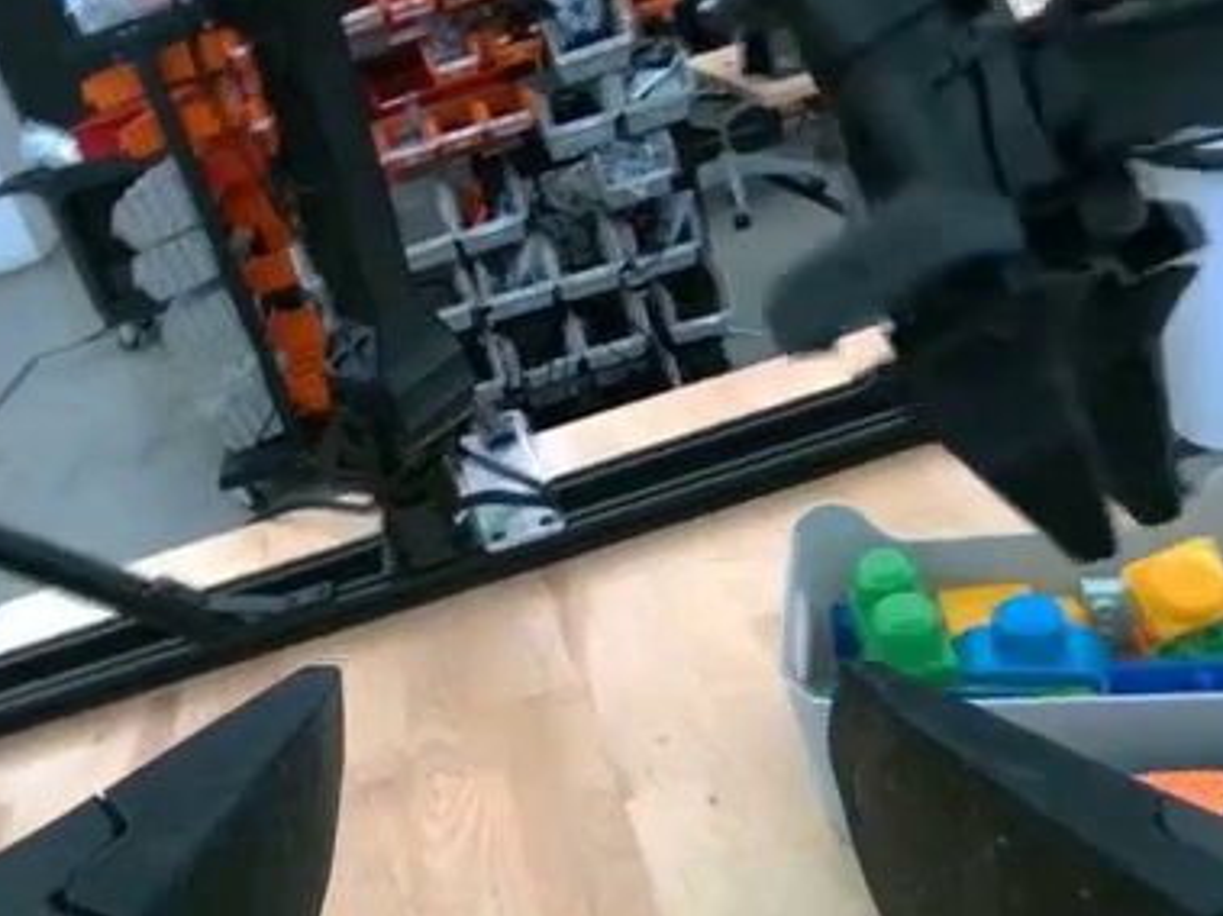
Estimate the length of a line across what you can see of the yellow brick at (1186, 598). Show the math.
True size: about 3.1 cm
Endpoints: (1170, 549), (1197, 629)
Apparent size = sqrt((1197 - 1170)^2 + (629 - 549)^2) = 84 px
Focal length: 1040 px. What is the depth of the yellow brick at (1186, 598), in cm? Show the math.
Depth = focal length * true size / apparent size = 1040 * 3.1 / 84 = 38.4 cm
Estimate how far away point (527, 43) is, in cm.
204.3
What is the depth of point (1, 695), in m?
0.67
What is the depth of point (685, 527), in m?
0.64
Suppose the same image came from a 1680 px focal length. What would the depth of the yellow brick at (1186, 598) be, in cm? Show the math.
Depth = focal length * true size / apparent size = 1680 * 3.1 / 84 = 62.0 cm
